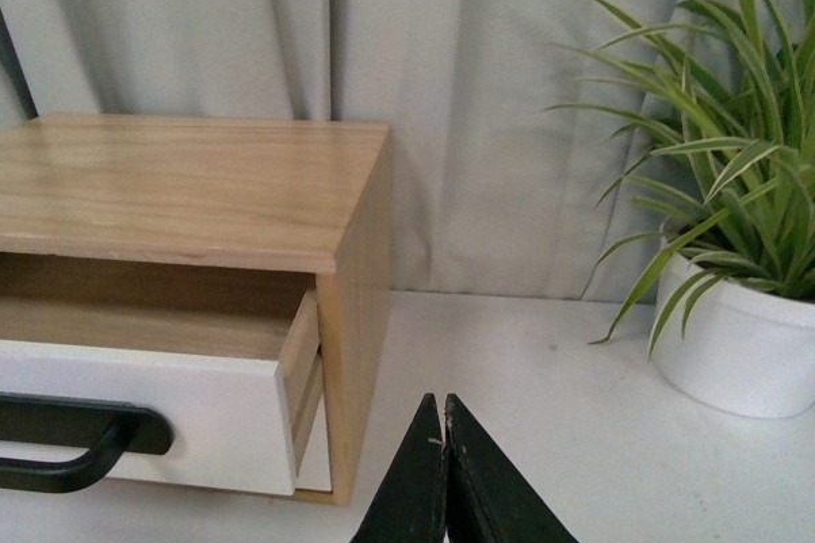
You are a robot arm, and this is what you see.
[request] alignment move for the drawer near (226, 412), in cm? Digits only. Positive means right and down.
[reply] [-7.6, 9.5]
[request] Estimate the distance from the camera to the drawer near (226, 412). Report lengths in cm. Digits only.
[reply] 23.3
